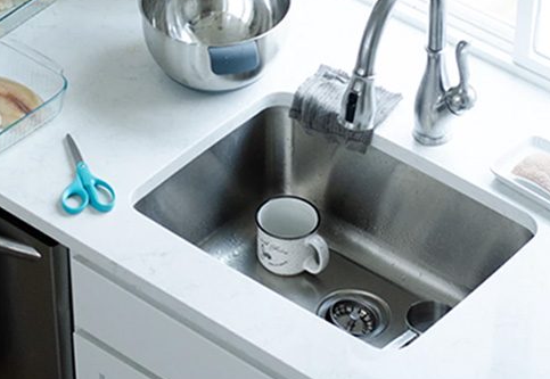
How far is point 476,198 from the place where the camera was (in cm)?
210

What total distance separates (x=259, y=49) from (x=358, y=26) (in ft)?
1.02

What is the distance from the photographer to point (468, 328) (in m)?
1.87

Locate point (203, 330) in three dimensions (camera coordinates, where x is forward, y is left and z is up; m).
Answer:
(1.96, 0.11, -0.21)

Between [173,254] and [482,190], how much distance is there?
0.51 meters

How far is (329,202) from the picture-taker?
236cm

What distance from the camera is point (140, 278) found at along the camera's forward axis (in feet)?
6.35

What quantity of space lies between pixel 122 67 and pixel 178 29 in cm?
12

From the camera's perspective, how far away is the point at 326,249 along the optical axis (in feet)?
7.30

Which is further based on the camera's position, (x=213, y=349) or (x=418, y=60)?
(x=418, y=60)

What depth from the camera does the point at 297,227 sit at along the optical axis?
2322mm

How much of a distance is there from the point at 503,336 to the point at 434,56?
0.47 metres

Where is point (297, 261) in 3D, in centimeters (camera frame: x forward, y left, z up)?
(224, -4, -12)

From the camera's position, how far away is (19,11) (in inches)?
94.7

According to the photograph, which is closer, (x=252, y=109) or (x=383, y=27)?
(x=383, y=27)

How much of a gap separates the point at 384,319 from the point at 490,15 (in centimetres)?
60

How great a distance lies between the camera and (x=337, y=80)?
2261 mm

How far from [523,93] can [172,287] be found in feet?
2.49

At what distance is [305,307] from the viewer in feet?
7.36

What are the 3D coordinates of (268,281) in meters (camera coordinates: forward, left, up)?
(2.26, 0.01, -0.16)
